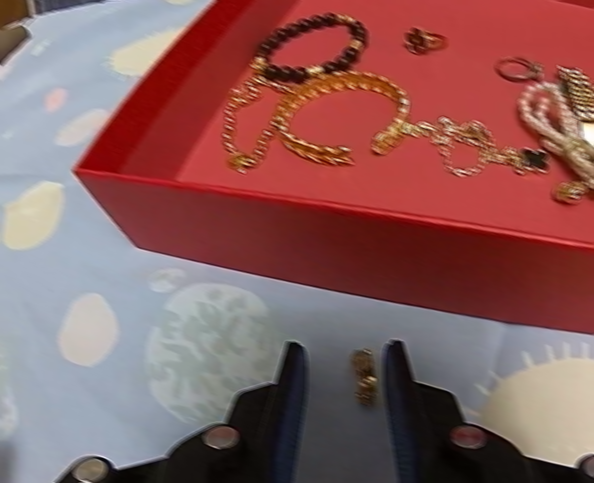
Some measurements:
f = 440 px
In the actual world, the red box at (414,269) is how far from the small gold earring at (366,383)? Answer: 3.8 centimeters.
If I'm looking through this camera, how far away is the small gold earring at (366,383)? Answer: 12.7 centimeters.
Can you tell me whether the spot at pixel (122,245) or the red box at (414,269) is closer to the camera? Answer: The red box at (414,269).
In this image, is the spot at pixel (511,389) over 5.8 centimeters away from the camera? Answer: Yes.
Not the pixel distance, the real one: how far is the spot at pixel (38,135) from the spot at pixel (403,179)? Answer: 22.7 centimeters.
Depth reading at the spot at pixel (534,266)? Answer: 9.6 centimeters.
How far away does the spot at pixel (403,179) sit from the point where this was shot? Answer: 16.7 centimeters.
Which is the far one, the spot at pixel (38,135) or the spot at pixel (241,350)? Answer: The spot at pixel (38,135).
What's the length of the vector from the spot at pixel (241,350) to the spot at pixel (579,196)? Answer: 13.6 centimeters.
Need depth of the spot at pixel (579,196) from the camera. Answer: 14.1 centimeters.
